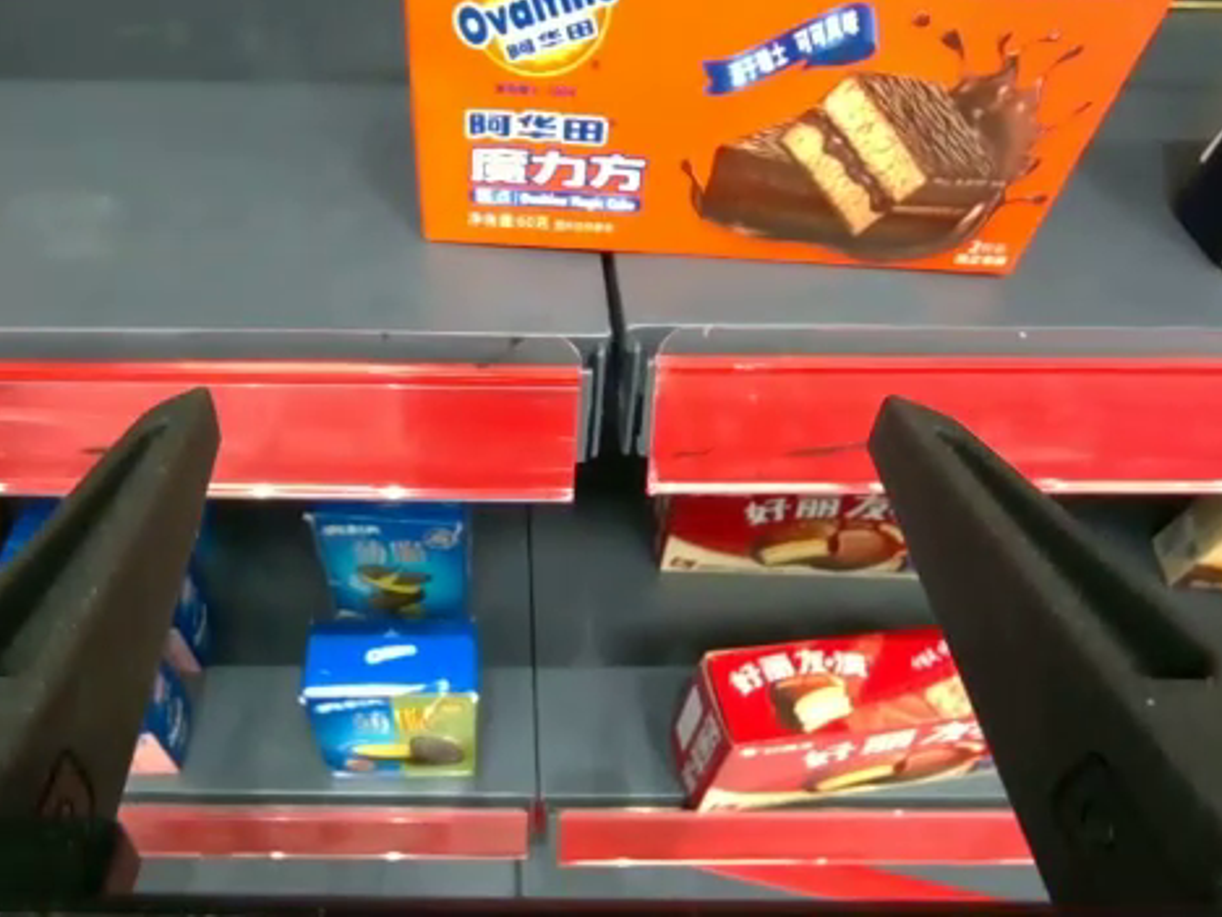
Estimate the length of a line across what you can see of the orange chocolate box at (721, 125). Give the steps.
Real size ≈ 18.2 cm
Edges: (413, 125), (1100, 125)
Size in the image = 1100 − 413 = 687 px
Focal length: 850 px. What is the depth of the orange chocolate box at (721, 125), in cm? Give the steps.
Distance from the camera = focal length × real size ÷ size in the image = 850 × 18.2 ÷ 687 = 22.5 cm
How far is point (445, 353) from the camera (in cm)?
24.4
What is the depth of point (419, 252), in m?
0.266
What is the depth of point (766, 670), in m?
0.494
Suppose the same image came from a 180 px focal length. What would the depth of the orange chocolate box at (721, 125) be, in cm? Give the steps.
Distance from the camera = focal length × real size ÷ size in the image = 180 × 18.2 ÷ 687 = 4.8 cm
